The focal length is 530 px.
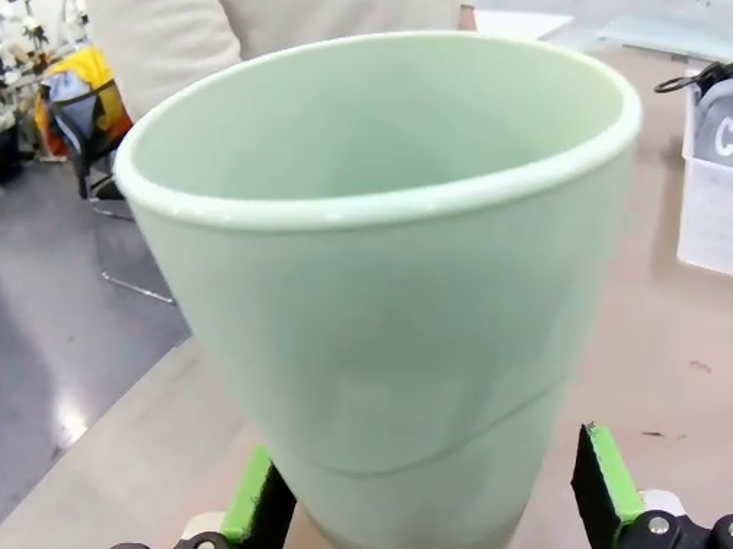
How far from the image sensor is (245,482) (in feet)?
0.384

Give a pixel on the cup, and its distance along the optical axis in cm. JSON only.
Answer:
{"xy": [390, 297], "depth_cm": 6.2}

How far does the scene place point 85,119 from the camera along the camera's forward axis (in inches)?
72.44

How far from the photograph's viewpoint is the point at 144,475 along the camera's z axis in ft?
4.135

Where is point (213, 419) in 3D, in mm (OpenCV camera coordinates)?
(-436, 405, 1408)

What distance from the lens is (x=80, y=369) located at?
1631 millimetres

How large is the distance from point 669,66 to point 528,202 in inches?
36.18

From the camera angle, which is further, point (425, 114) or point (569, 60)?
point (425, 114)

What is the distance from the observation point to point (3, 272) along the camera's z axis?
226.2cm

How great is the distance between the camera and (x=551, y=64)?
3.54 inches

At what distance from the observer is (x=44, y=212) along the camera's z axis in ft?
9.076

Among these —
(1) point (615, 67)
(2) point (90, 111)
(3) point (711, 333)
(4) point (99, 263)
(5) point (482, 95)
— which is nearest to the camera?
(5) point (482, 95)

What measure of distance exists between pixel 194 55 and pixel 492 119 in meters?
0.318

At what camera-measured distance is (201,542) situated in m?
0.096

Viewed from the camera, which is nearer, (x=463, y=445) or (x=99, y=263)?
(x=463, y=445)

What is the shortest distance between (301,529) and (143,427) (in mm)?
1405

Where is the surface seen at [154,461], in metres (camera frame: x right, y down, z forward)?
(-0.582, 0.503, 1.297)

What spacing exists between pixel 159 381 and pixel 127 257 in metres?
0.857
